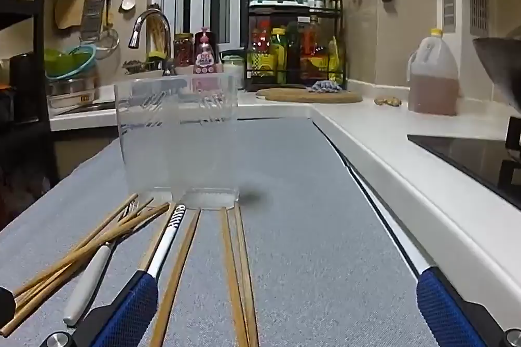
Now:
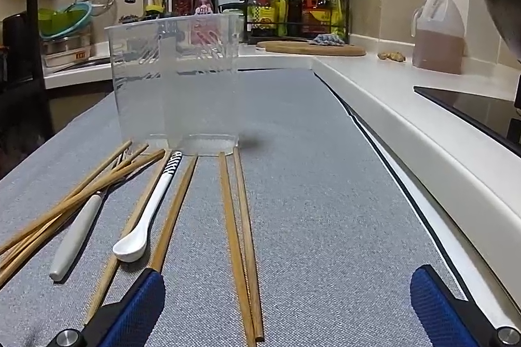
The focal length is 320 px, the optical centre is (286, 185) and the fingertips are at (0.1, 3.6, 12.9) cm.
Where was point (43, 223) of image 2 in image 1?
[55, 270]
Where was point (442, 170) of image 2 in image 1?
[430, 223]
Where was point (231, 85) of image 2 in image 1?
[231, 136]
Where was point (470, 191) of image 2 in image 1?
[454, 244]
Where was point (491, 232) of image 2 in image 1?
[474, 282]
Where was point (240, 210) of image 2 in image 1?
[240, 264]
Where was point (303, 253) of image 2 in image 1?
[299, 304]
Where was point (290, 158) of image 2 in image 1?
[288, 212]
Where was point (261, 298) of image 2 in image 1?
[260, 346]
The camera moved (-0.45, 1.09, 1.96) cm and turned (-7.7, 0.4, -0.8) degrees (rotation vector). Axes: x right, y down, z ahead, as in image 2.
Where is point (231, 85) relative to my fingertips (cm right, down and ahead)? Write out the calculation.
Same point in image 1: (231, 136)
Lens distortion: too large to triangulate
Depth: about 31.7 cm
Right of the camera: about -5.7 cm
Down from the camera: about -10.4 cm
From the fingertips = (right, down, depth) - fingertips = (-5.7, -10.4, 31.7) - (0.1, 3.6, 12.9) = (-5.8, -14.0, 18.8) cm
Between the fingers? no
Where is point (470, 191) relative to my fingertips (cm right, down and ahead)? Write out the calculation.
Same point in image 1: (454, 244)
Lens distortion: too large to triangulate
Depth: about 19.4 cm
Right of the camera: about 12.7 cm
Down from the camera: about 0.4 cm
From the fingertips = (right, down, depth) - fingertips = (12.7, 0.4, 19.4) - (0.1, 3.6, 12.9) = (12.6, -3.2, 6.5) cm
Between the fingers? no
